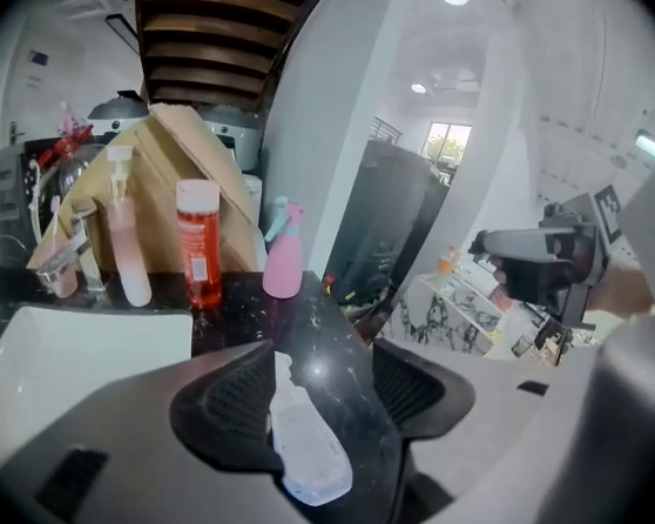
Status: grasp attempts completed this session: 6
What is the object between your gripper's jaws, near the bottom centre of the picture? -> It is a pale, translucent spray bottle.
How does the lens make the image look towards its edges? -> Warped, with dark corners
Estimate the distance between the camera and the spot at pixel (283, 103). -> about 123.4 cm
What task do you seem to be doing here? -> Handling a bottle at a counter
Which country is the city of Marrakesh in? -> Morocco
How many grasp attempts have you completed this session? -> 6 attempts
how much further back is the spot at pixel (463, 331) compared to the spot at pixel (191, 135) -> about 38.6 cm
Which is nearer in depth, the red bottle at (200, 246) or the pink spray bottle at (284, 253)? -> the red bottle
